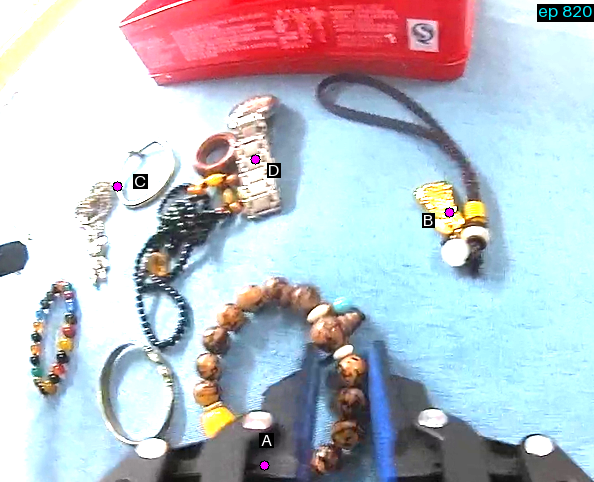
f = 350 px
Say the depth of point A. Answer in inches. approximately 2.4 inches
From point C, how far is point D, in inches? approximately 4.4 inches
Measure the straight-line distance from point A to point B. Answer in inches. approximately 4.5 inches
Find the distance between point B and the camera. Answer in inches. approximately 5.2 inches
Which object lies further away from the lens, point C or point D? point C
